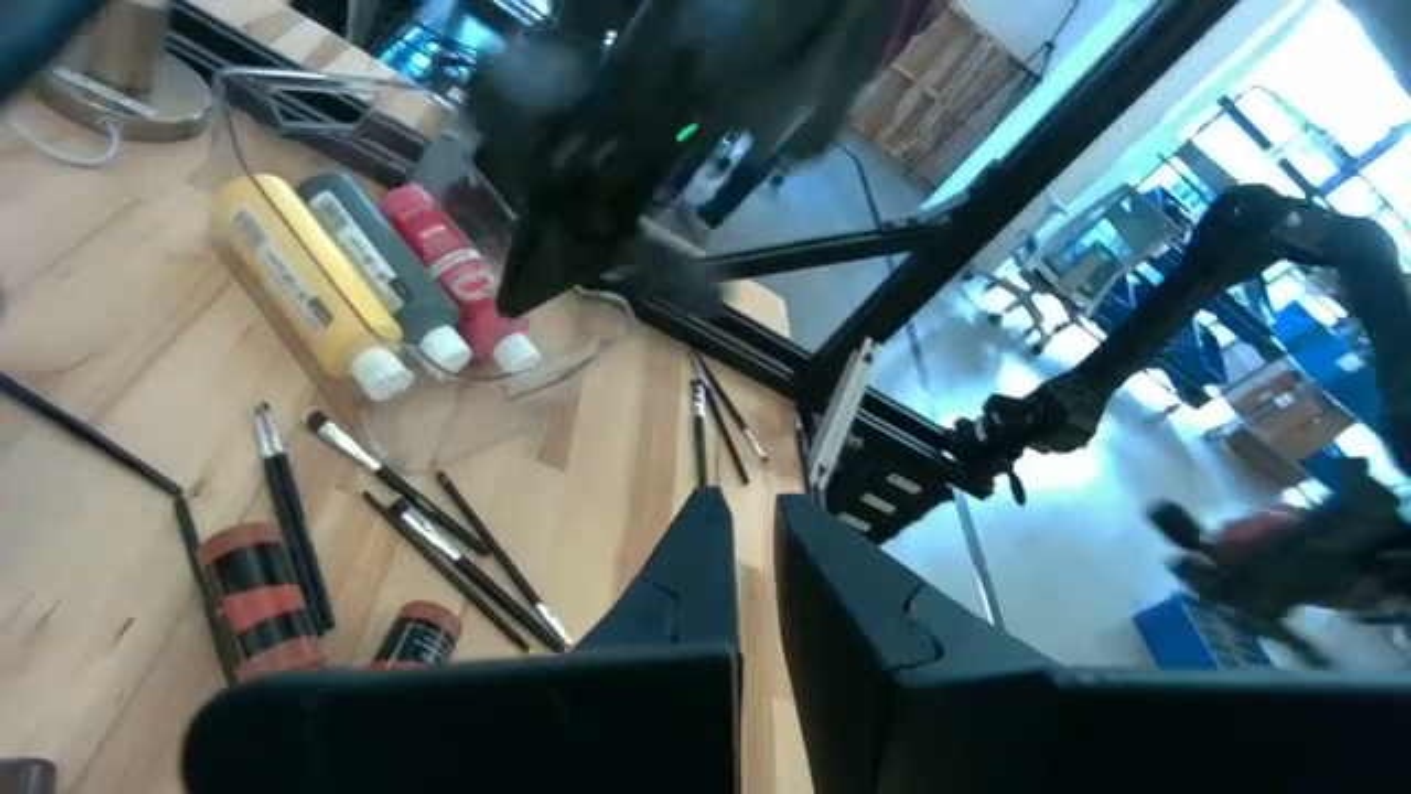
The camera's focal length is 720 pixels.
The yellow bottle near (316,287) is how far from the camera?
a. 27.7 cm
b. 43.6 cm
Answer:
b. 43.6 cm
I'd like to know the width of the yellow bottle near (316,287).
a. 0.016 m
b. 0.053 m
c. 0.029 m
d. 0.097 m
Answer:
b. 0.053 m
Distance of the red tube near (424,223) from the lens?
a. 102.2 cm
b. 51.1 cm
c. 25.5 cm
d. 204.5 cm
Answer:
b. 51.1 cm
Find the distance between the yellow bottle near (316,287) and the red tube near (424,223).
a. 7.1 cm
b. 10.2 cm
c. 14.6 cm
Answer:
b. 10.2 cm
